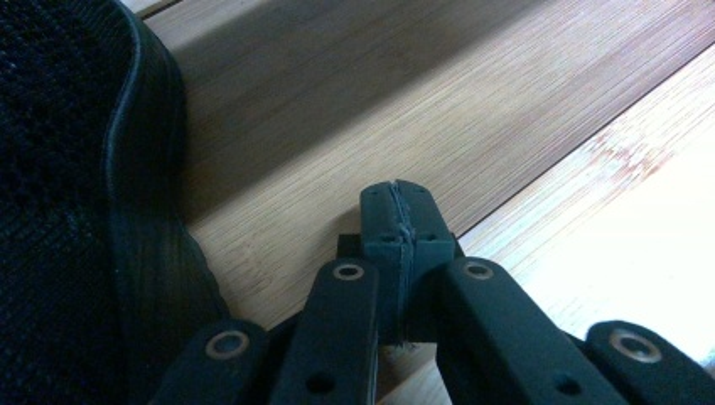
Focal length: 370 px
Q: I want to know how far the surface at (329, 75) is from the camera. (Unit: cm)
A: 15.3 centimetres
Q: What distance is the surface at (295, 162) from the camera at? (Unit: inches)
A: 5.3 inches
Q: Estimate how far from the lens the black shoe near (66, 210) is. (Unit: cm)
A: 8.7 centimetres
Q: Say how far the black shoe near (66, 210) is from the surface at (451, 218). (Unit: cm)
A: 10.4 centimetres
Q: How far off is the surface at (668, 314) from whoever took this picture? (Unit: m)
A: 0.097 metres
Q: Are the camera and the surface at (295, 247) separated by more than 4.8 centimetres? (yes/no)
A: yes
